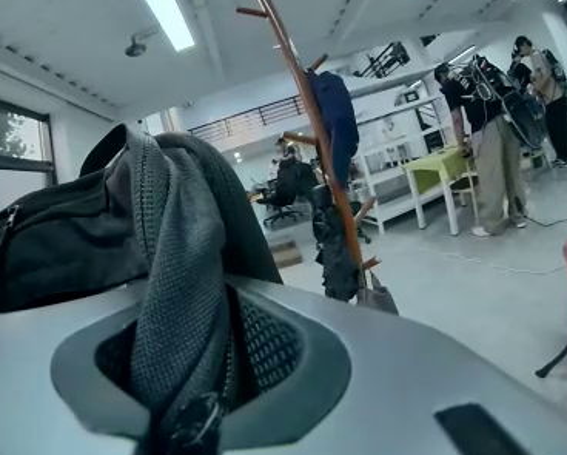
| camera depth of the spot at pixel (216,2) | 1.48 meters |
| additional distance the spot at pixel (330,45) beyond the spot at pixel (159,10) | 2.01 meters |
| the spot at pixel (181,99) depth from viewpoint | 2.93 meters |
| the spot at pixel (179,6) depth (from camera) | 1.09 meters |
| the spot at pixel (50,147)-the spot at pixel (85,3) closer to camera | the spot at pixel (85,3) |
